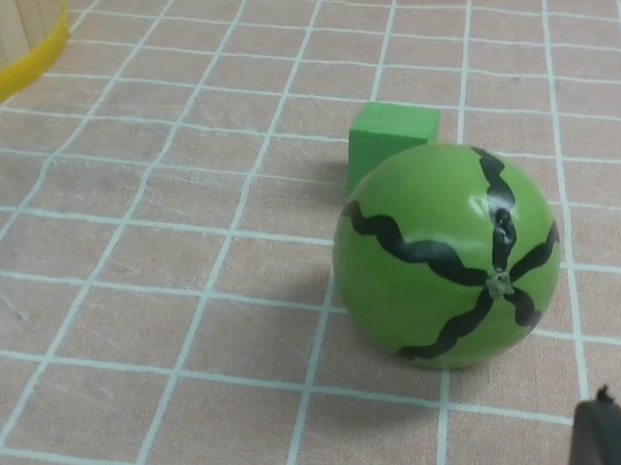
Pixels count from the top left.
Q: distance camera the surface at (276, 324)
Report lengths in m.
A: Close to 0.30 m.
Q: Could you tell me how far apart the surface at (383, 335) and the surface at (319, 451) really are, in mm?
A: They're about 45 mm apart.
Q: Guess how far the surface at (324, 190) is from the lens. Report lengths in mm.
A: The camera is 362 mm from the surface at (324, 190).
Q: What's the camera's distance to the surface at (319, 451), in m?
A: Estimated at 0.26 m.
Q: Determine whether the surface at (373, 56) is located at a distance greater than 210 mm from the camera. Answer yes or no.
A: yes
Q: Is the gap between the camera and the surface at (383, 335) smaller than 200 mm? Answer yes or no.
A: no
